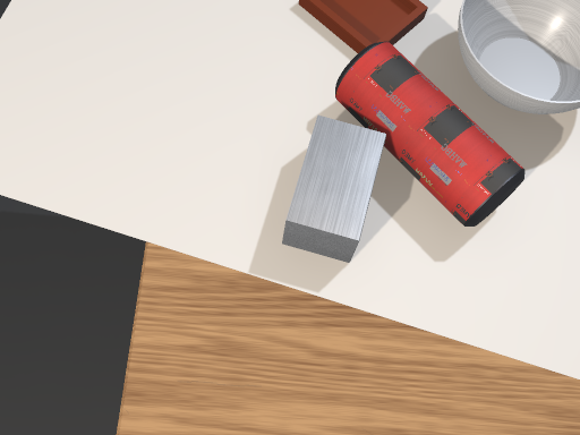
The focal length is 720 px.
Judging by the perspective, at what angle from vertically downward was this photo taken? 24°
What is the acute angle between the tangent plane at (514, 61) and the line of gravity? 90°
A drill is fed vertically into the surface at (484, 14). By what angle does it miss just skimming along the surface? 34°
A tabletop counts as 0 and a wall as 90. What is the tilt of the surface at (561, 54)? 46°
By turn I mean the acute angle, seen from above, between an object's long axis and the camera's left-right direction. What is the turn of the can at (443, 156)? 49°
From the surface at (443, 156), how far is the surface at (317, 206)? 9 cm
